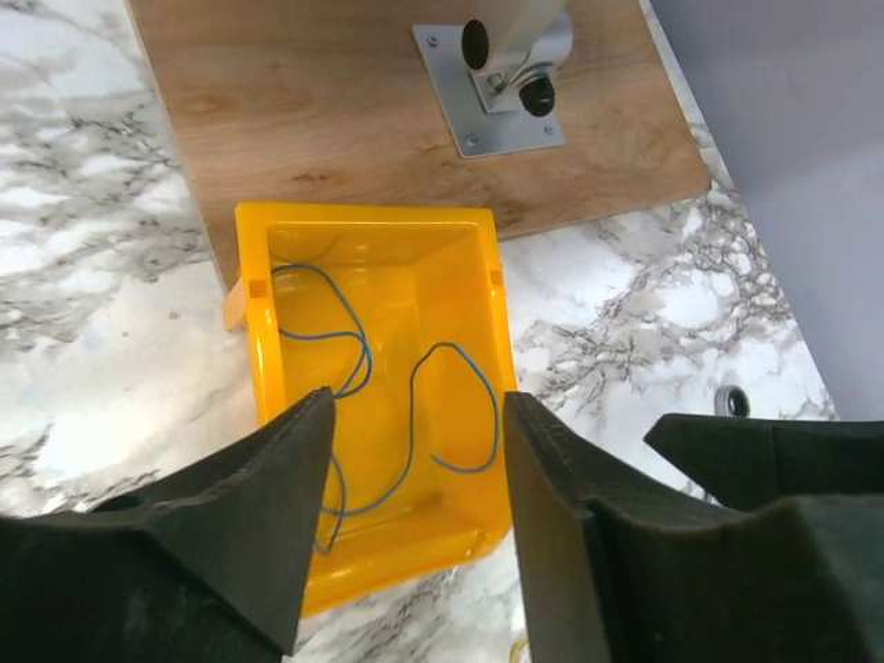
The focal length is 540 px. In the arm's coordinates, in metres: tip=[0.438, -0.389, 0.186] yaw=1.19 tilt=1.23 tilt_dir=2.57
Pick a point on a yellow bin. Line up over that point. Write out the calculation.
Yellow bin: pixel (419, 275)
Spot straight below the gripper: (291, 455)
Offset right in the picture ≈ 0.058 m
Offset up in the picture ≈ 0.102 m
Picture right, in the arm's axes = (cos(yaw), sin(yaw)) = (cos(1.19), sin(1.19)) = (0.372, 0.928)
Picture up, in the arm's axes = (-sin(yaw), cos(yaw)) = (-0.928, 0.372)
Move = offset right · picture right + offset up · picture up = 0.058 · (0.372, 0.928) + 0.102 · (-0.928, 0.372) = (-0.073, 0.092) m
Goal = tip + move = (0.438, -0.389) + (-0.073, 0.092) = (0.365, -0.297) m
Length of the move = √((-0.073)² + 0.092²) = 0.117 m
Already lined up (within 0.02 m)? 0.117 ≥ 0.02, so no
